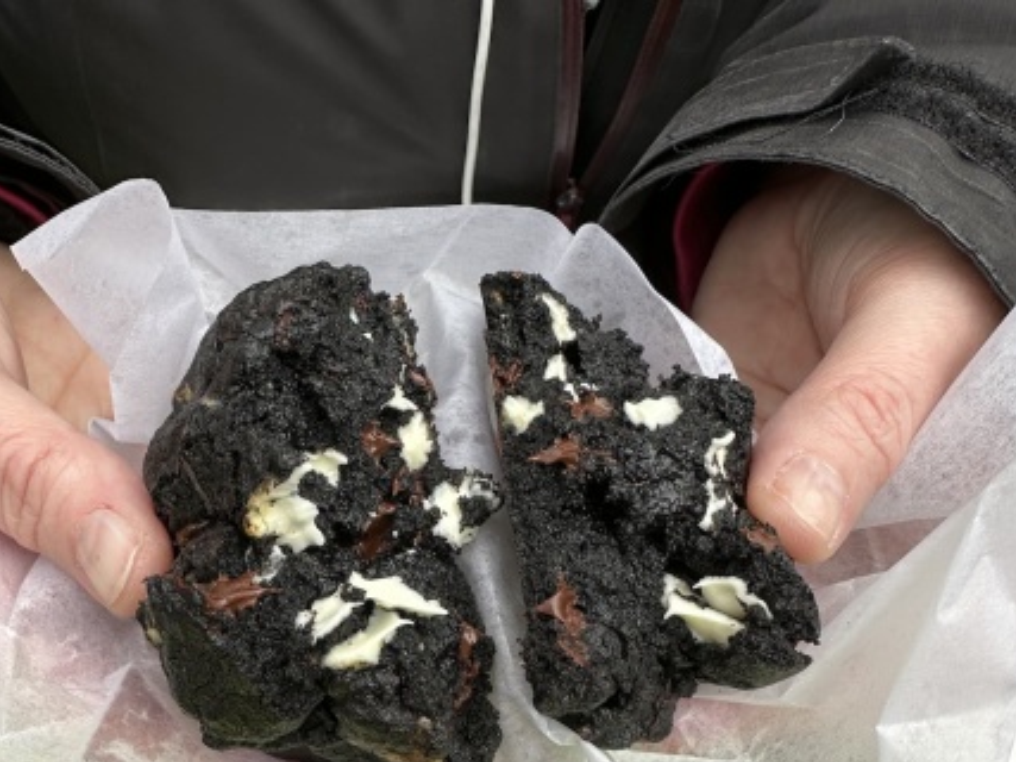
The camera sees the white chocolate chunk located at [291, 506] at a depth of 35.0 centimeters.
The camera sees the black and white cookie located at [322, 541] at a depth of 35.2 centimeters.
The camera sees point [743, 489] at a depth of 36.6 centimeters.
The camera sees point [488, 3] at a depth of 42.2 centimeters.
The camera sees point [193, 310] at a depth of 40.5 centimeters.
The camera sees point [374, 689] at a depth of 35.1 centimeters.
